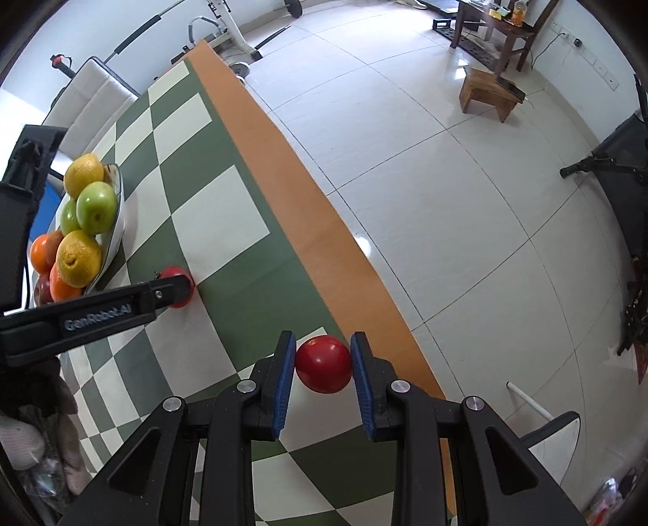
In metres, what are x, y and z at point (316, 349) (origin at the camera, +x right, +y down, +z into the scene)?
(-0.003, 0.034, 0.112)

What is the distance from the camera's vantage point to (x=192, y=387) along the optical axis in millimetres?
173

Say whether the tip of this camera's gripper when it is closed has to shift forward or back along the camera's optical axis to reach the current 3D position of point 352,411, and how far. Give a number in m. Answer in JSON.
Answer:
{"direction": "forward", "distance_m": 0.020}

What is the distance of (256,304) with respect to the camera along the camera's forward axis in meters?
0.17

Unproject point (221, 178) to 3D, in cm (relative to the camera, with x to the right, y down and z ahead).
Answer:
(-8.4, -8.1, 18.6)

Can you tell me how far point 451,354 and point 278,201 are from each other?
2.797 feet

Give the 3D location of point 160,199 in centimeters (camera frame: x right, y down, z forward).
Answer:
(-15.8, -7.4, 19.9)

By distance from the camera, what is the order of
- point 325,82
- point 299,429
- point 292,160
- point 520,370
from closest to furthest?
1. point 299,429
2. point 292,160
3. point 520,370
4. point 325,82

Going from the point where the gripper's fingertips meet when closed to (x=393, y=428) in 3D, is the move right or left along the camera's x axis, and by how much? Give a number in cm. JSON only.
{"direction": "right", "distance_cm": 2.0}

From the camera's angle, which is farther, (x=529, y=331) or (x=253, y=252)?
(x=529, y=331)

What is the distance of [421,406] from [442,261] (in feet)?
2.83

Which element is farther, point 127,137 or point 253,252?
point 127,137

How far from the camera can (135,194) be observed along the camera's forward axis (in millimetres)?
209

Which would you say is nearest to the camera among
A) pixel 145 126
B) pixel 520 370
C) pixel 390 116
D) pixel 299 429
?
pixel 299 429

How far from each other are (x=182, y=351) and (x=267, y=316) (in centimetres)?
8.7

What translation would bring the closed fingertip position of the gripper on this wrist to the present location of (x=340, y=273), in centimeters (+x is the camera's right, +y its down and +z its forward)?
(1.1, -3.7, 3.1)

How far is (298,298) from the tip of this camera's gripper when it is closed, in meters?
0.04

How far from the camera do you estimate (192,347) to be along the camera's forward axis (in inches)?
6.91

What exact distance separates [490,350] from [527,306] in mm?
239

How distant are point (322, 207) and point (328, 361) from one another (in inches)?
4.04

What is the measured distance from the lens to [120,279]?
200 millimetres

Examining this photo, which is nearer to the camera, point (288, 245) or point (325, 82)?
point (288, 245)

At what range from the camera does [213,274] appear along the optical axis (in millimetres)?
178

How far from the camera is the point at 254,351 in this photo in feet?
0.54

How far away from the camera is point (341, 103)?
38.00 inches

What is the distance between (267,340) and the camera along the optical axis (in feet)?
0.54

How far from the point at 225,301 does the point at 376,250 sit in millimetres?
755
